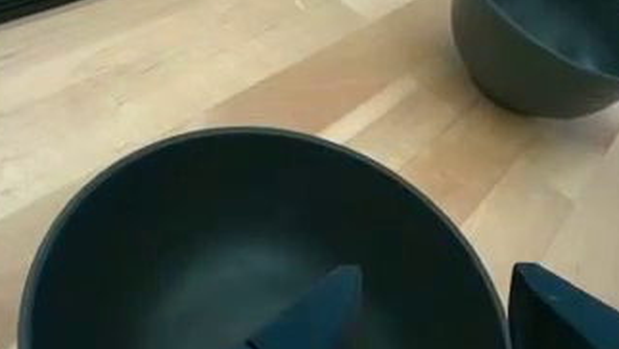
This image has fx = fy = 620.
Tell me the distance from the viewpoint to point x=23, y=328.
about 0.162 m
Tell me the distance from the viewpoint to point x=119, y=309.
about 0.218 m
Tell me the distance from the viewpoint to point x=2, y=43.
about 0.330 m
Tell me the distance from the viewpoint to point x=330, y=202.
about 0.251 m
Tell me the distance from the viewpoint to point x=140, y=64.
about 0.352 m
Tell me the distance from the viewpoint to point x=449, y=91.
about 0.432 m
